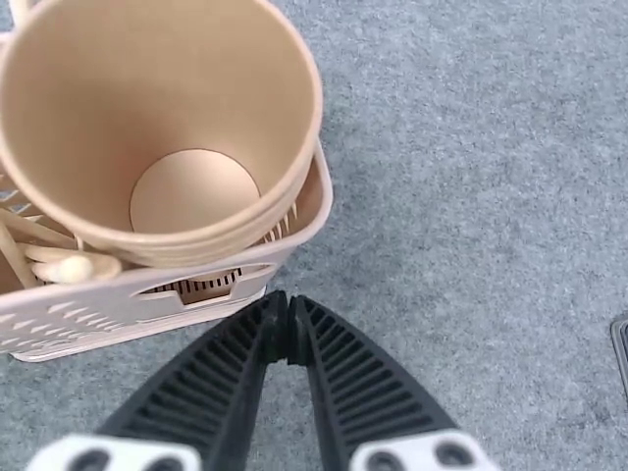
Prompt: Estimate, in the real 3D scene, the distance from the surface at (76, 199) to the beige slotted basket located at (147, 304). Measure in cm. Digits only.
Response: 5.9

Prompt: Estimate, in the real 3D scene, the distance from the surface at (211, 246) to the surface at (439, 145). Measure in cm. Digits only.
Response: 26.5

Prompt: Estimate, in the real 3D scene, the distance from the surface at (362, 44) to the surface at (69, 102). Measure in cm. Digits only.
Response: 27.5

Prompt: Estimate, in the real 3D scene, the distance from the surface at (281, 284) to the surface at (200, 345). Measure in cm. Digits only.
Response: 17.8

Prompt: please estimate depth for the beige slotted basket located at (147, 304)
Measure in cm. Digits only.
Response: 17.4

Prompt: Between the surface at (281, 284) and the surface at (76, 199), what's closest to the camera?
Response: surface at (76, 199)

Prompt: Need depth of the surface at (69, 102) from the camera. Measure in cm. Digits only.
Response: 12.6

